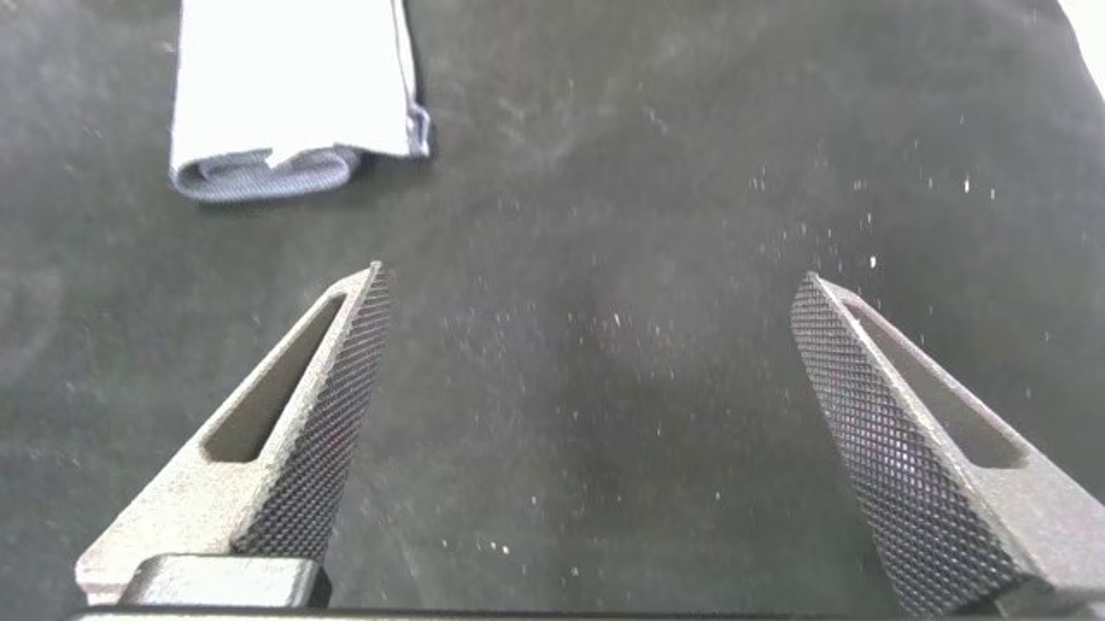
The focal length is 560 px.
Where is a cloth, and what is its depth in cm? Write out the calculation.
Location: (297, 94)
Edges: (176, 100), (415, 100)
Span in the image = 415 - 176 = 239 px
Actual span ~ 9.5 cm
Distance = focal length * actual span / span in the image = 560 * 9.5 / 239 = 22.3 cm
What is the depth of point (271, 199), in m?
0.226
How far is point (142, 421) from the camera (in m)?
0.191
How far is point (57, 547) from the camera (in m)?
0.175
